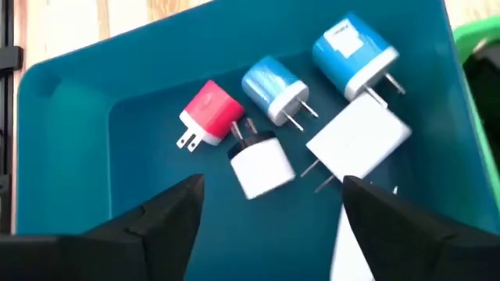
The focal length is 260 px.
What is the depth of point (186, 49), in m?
0.170
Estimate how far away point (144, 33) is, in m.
0.152
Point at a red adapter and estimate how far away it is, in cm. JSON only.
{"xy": [209, 112], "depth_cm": 16.5}
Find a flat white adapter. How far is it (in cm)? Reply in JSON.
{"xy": [359, 144], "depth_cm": 14.1}
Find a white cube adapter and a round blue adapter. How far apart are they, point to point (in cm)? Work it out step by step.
White cube adapter: pixel (262, 168), depth ≈ 15.4 cm
Round blue adapter: pixel (272, 82), depth ≈ 15.4 cm
Gap in the image plane ≈ 5.2 cm
Depth gap = 15.4 - 15.4 = 0.0 cm
Total distance = sqrt(gap in the image plane^2 + depth gap^2) = sqrt(5.2^2 + 0.0^2) = 5.2 cm
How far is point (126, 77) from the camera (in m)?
0.198
